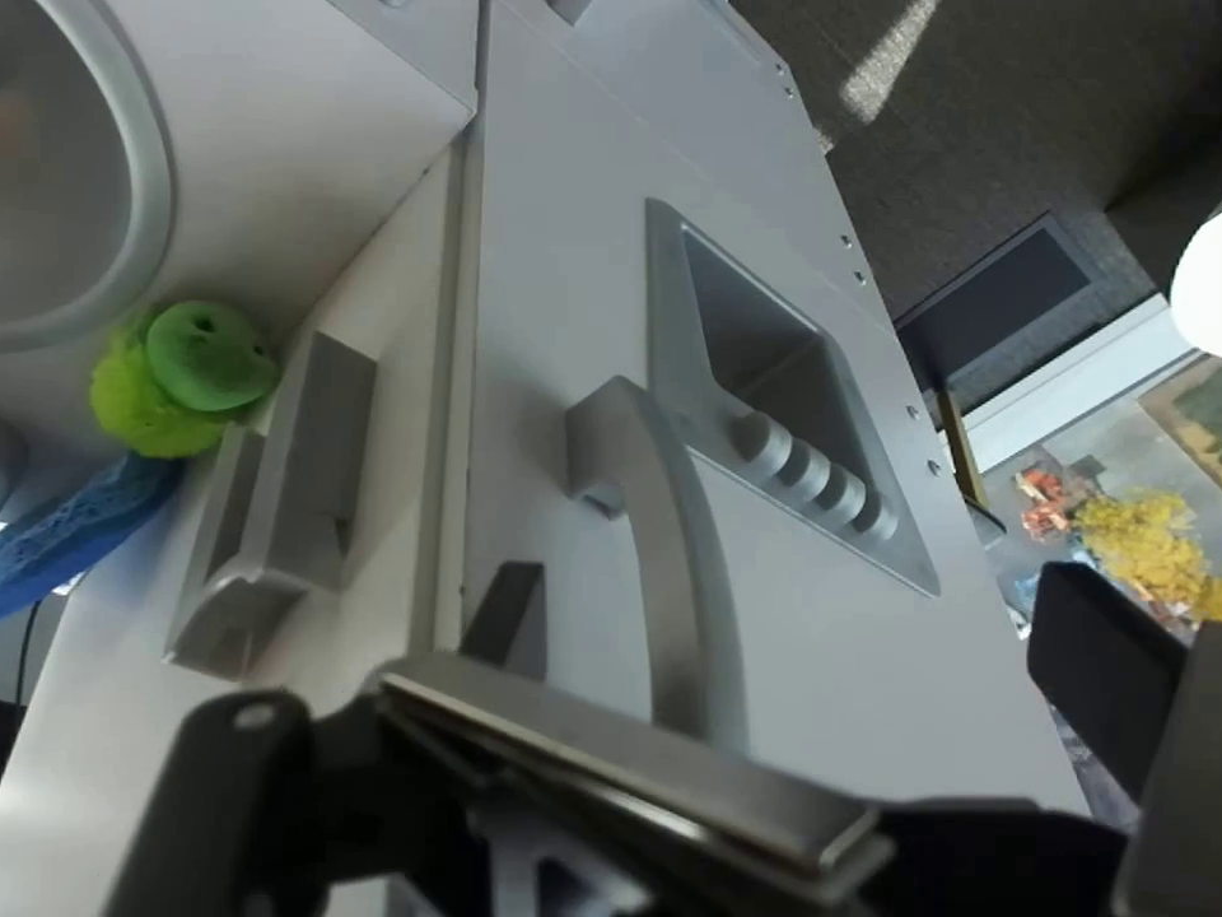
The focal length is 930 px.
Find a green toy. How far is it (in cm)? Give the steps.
Pixel: (189, 377)
Edges: (116, 436), (242, 315)
Apparent span = sqrt((242 - 116)^2 + (436 - 315)^2) = 175 px
Actual span: about 5.9 cm
Depth = focal length * actual span / apparent span = 930 * 5.9 / 175 = 31.4 cm
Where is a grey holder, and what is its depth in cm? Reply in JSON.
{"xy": [283, 497], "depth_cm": 19.9}
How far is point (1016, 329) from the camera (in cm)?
189.5
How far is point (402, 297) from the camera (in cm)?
24.4
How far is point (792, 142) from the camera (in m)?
0.54
